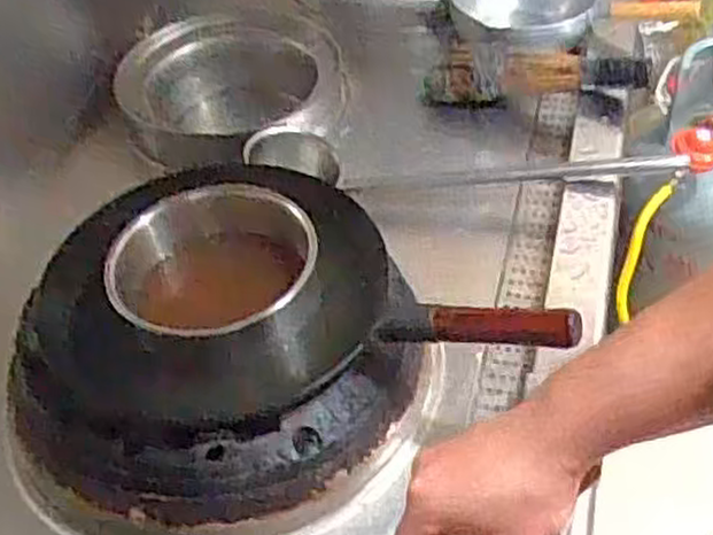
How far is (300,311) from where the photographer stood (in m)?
0.858

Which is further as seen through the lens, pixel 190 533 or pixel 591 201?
pixel 591 201

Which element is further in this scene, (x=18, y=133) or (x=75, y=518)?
(x=18, y=133)

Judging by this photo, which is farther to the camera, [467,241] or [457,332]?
[467,241]

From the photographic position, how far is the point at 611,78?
4.017ft

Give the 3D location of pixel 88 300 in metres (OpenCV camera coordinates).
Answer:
(-0.263, 0.035, 0.902)

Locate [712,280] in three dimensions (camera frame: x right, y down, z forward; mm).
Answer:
(202, 7, 478)

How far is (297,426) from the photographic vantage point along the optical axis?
82.2 cm

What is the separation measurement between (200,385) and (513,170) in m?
0.485

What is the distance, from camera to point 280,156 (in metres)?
1.185

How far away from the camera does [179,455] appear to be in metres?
0.811

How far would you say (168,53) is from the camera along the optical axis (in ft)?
4.877

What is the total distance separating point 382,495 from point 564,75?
690 mm

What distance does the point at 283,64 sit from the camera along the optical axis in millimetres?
1473

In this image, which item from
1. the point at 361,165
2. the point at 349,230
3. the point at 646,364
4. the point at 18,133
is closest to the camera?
the point at 646,364

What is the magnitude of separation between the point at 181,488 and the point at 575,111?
0.782 metres

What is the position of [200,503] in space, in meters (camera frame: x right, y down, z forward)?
(-0.145, 0.220, 0.815)

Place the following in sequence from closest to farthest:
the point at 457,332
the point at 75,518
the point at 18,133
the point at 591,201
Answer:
the point at 457,332 < the point at 75,518 < the point at 591,201 < the point at 18,133

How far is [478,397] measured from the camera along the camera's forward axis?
934 mm

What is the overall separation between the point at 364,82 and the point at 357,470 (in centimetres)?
100.8

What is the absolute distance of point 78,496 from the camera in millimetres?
843

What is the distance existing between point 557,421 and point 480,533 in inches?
3.17

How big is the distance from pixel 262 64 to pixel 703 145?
737mm
